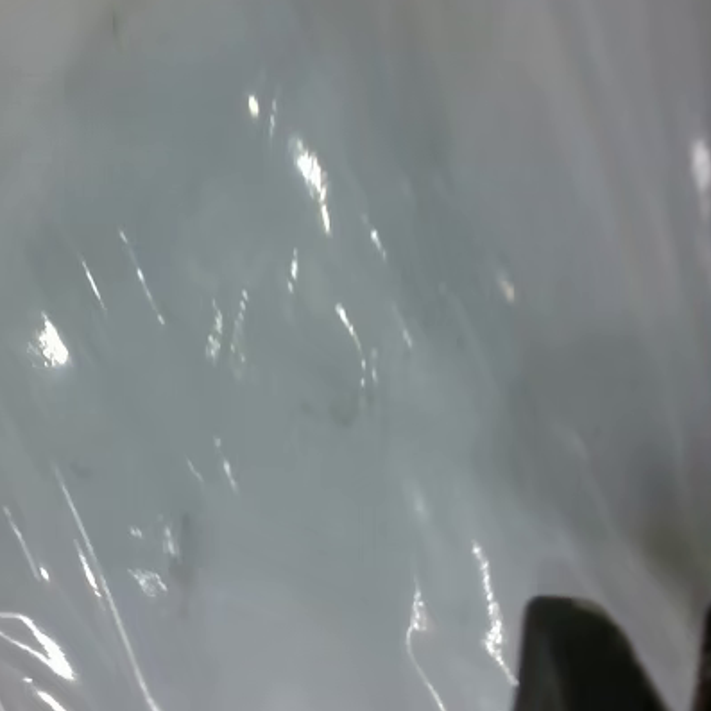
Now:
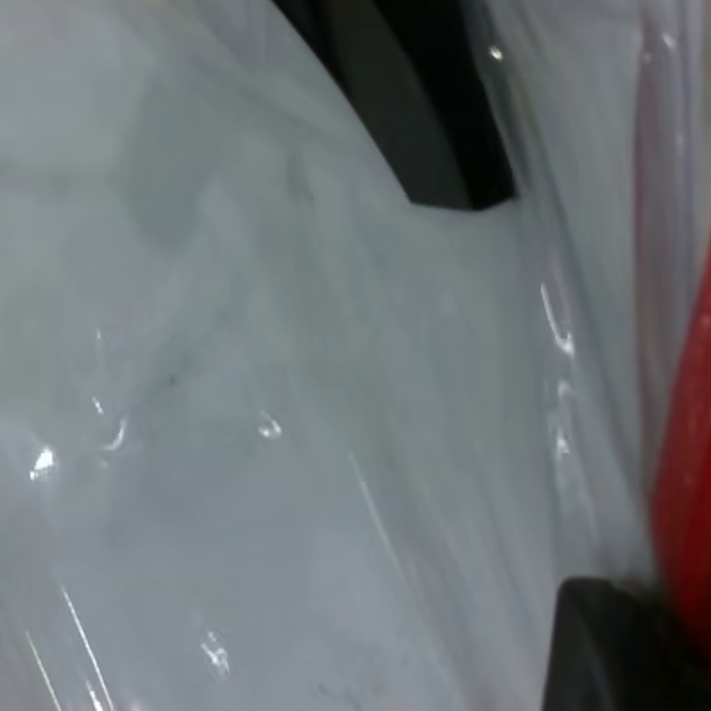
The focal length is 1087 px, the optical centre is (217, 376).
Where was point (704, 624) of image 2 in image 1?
on the gripper
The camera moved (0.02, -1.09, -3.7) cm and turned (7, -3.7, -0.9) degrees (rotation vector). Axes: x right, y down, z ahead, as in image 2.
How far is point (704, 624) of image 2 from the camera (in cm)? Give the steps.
Match in image 1: it moves with the camera, so can't triangulate
Depth by eye ~ 11.6 cm
